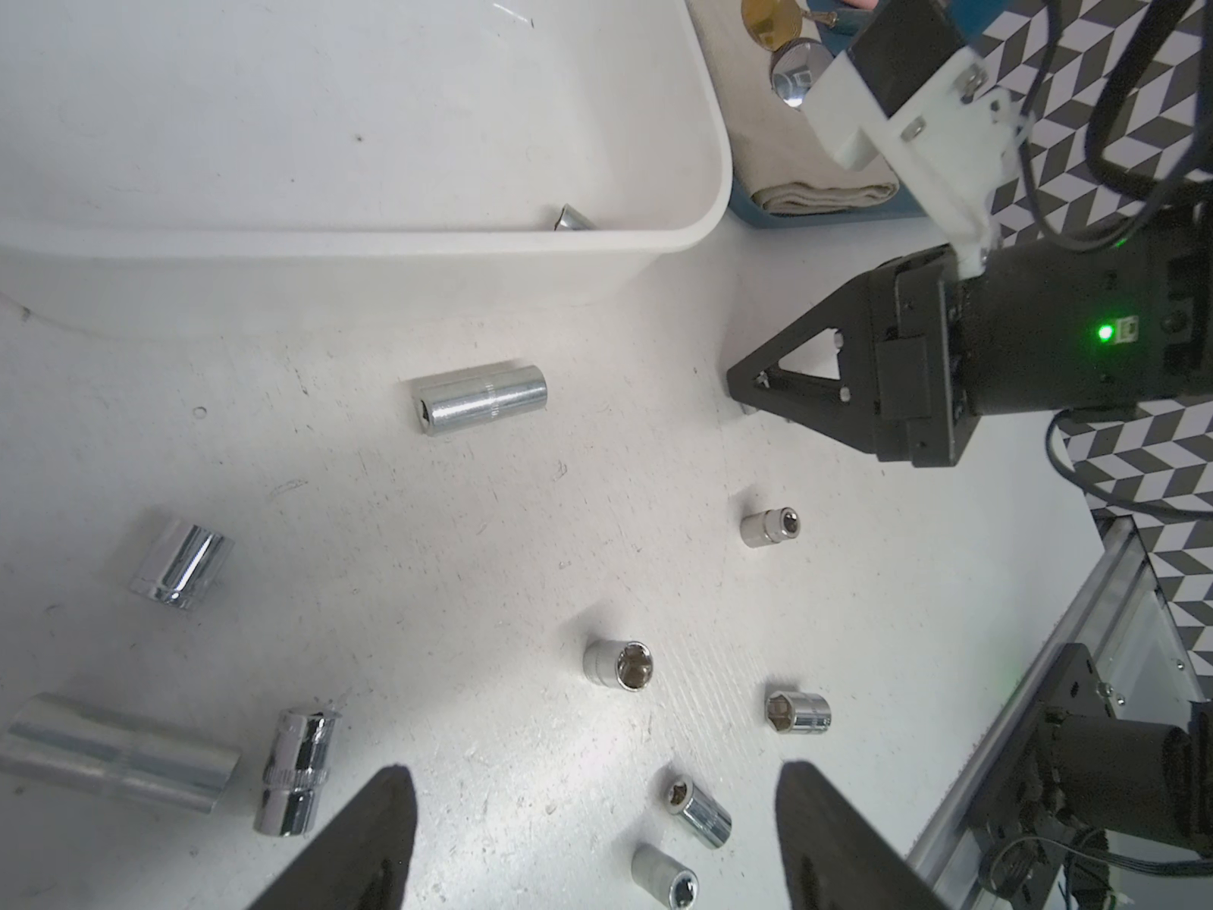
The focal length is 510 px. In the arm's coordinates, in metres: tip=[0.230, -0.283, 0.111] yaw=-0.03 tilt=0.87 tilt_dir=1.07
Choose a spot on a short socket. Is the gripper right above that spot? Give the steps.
Short socket: pixel (773, 525)
Going straight down, the gripper lands at: (433, 706)
Offset right in the picture ≈ 0.147 m
Offset up in the picture ≈ 0.067 m
Picture right, in the arm's axes = (cos(yaw), sin(yaw)) = (cos(-0.03), sin(-0.03)) = (1.000, -0.030)
Picture up, in the arm's axes = (-sin(yaw), cos(yaw)) = (0.030, 1.000)
Move = offset right × picture right + offset up × picture up = 0.147 × (1.000, -0.030) + 0.067 × (0.030, 1.000) = (0.149, 0.063) m
Goal = tip + move = (0.230, -0.283) + (0.149, 0.063) = (0.379, -0.220) m
Distance to move = √(0.149² + 0.063²) = 0.162 m
Lined up (within 0.02 m)? 0.162 ≥ 0.02, so no
